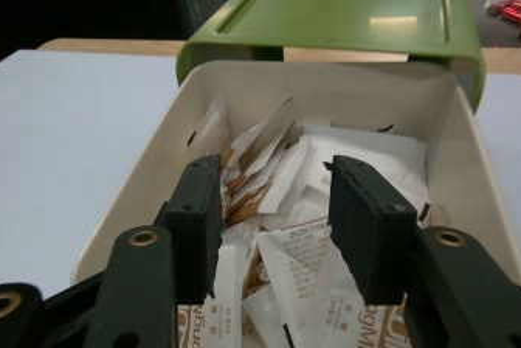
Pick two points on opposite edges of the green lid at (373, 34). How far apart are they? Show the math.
Physical size ≈ 13.9 cm
Opposite edges: (208, 20), (480, 44)
Apparent size = √((480 − 208)² + (44 − 20)²) = 273 px
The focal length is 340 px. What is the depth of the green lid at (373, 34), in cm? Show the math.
Depth = focal length × physical size ÷ apparent size = 340 × 13.9 ÷ 273 = 17.3 cm
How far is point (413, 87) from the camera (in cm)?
16.9
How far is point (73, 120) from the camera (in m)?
0.37
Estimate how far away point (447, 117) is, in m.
0.16
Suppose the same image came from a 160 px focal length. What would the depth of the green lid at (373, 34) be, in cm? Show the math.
Depth = focal length × physical size ÷ apparent size = 160 × 13.9 ÷ 273 = 8.1 cm
